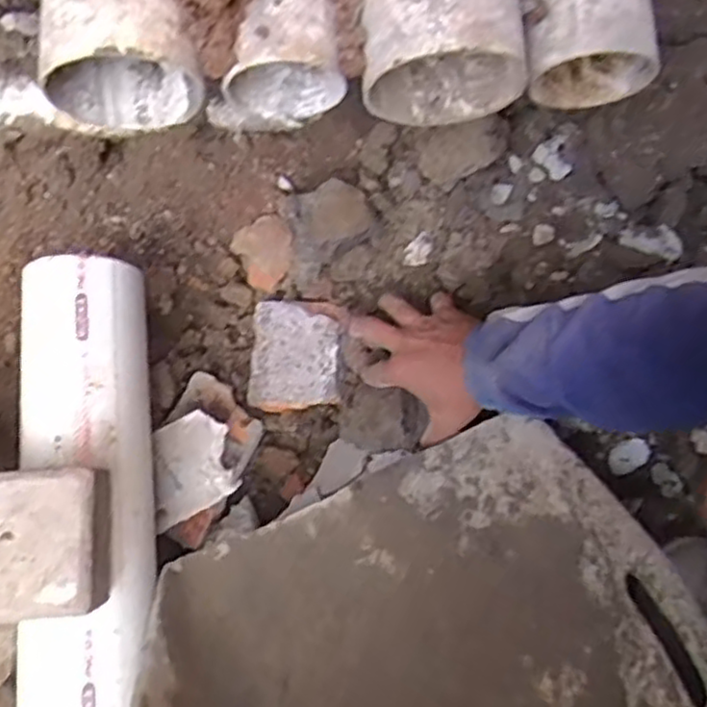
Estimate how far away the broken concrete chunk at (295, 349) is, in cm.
77.5
